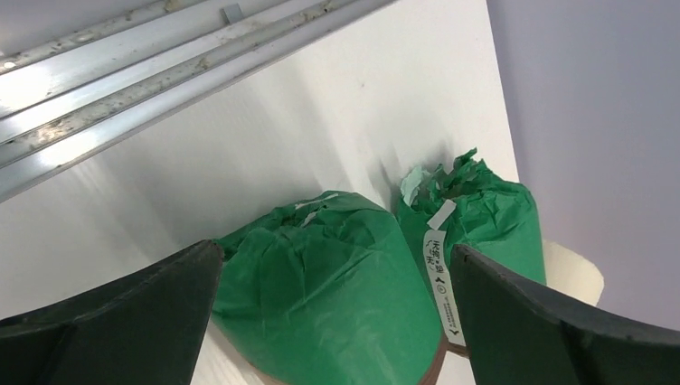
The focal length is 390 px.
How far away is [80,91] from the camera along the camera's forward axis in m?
0.198

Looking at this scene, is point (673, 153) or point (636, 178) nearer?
point (673, 153)

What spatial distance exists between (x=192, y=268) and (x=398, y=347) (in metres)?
0.128

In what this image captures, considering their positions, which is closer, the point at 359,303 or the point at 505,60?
the point at 359,303

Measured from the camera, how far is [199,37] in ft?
0.765

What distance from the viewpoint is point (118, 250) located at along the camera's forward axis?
0.210 meters

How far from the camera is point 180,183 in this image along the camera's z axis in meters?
0.227

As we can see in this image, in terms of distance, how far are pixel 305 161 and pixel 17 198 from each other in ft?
0.526

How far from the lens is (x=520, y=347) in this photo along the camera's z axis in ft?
0.283

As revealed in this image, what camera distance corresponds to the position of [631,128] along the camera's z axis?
36.5cm

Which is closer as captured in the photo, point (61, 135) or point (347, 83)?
point (61, 135)

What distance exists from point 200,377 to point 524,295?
225 mm

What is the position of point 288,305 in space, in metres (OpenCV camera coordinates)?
(-0.023, 0.052, 0.177)

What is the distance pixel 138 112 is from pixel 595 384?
22.6 cm

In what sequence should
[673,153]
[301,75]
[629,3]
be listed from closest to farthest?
1. [301,75]
2. [629,3]
3. [673,153]

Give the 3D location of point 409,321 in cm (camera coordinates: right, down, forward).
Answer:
(3.8, 7.0, 20.9)

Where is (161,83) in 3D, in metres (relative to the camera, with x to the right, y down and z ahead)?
(-0.100, -0.061, 0.222)

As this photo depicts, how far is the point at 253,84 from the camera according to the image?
248 mm

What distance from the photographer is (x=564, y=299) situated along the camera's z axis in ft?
0.287

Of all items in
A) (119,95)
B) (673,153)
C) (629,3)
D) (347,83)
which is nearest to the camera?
(119,95)

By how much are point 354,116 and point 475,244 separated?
132 millimetres

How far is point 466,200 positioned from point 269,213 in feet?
0.480

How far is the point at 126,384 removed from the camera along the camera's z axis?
0.285 feet
